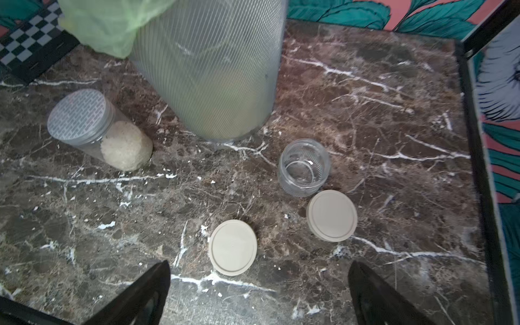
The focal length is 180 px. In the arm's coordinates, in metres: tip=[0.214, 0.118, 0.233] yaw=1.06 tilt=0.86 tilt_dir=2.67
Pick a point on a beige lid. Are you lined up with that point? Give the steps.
Beige lid: at (233, 238)
Spot straight below the gripper: (265, 255)
Offset right in the image: about -0.052 m
Offset up in the image: about 0.023 m
Image right, in the arm's axes = (cos(yaw), sin(yaw)) = (cos(1.06), sin(1.06)) = (0.489, 0.872)
Image up, in the arm's axes = (-sin(yaw), cos(yaw)) = (-0.872, 0.489)
Move = offset right * image right + offset up * image up = -0.052 * (0.489, 0.872) + 0.023 * (-0.872, 0.489) = (-0.045, -0.034) m
Goal = tip + move = (0.214, 0.118) + (-0.045, -0.034) = (0.169, 0.084) m
Distance to move = sqrt((-0.045)^2 + (-0.034)^2) = 0.056 m
Lined up (within 0.02 m)? 0.056 >= 0.02, so no
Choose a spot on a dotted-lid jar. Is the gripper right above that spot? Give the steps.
Dotted-lid jar: at (85, 122)
Spot straight below the gripper: (265, 255)
Offset right in the image: about -0.249 m
Offset up in the image: about 0.160 m
Image right, in the arm's axes = (cos(yaw), sin(yaw)) = (cos(1.06), sin(1.06)) = (0.489, 0.872)
Image up, in the arm's axes = (-sin(yaw), cos(yaw)) = (-0.872, 0.489)
Move = offset right * image right + offset up * image up = -0.249 * (0.489, 0.872) + 0.160 * (-0.872, 0.489) = (-0.261, -0.139) m
Goal = tip + move = (0.214, 0.118) + (-0.261, -0.139) = (-0.047, -0.021) m
Distance to move = sqrt((-0.261)^2 + (-0.139)^2) = 0.296 m
Lined up (within 0.02 m)? 0.296 >= 0.02, so no
